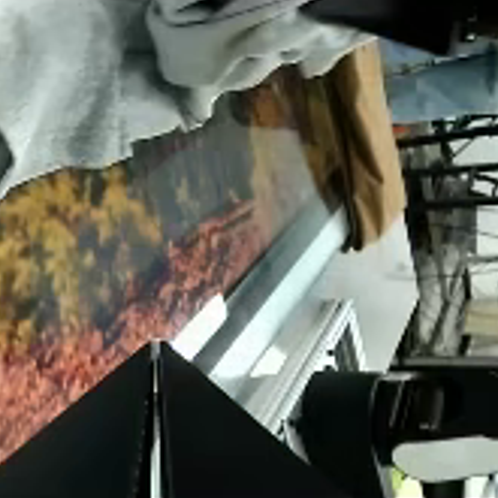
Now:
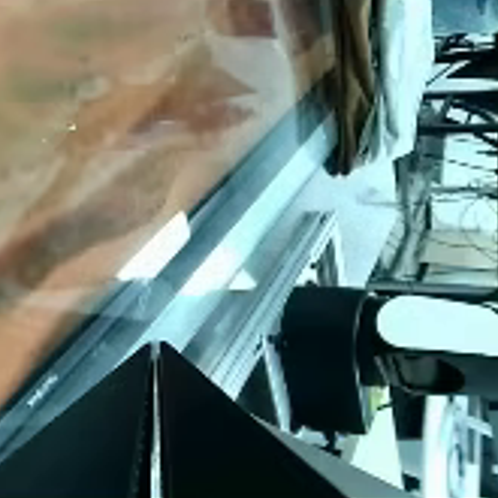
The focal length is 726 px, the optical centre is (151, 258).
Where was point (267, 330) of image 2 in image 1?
[288, 414]
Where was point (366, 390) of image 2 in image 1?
[386, 470]
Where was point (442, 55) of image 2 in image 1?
[461, 131]
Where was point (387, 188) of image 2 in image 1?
[406, 270]
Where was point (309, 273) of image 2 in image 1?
[327, 359]
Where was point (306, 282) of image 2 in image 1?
[324, 367]
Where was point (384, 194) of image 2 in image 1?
[403, 276]
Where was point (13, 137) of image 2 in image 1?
[51, 258]
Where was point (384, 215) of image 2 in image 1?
[405, 296]
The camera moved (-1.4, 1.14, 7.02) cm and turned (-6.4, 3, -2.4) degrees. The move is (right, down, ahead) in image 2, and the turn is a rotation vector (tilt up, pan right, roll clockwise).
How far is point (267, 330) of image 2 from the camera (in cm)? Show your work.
In image 1: (288, 414)
Lens distortion: small
With the camera's turn undone = (288, 414) rotated by (6.4, -3, 2.4) degrees = (242, 335)
Parallax in x = 242 - 267 = -25 px
Pixels from centre = 242 - 151 = 91 px
Depth = (focal length · move right - pixels from centre · move ahead) / parallax = (726 · (-1.4) - 91 · 7.02) / (-25) = (-1016.4 - 638.82) / (-25) = -1655.22 / (-25) = 66.2 cm
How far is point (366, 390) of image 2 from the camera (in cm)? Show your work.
In image 1: (386, 470)
Lens distortion: small
With the camera's turn undone = (386, 470) rotated by (6.4, -3, 2.4) degrees = (332, 390)
Parallax in x = 332 - 366 = -34 px
Pixels from centre = 332 - 151 = 181 px
Depth = (focal length · move right - pixels from centre · move ahead) / parallax = (726 · (-1.4) - 181 · 7.02) / (-34) = (-1016.4 - 1270.62) / (-34) = -2287.02 / (-34) = 67.3 cm
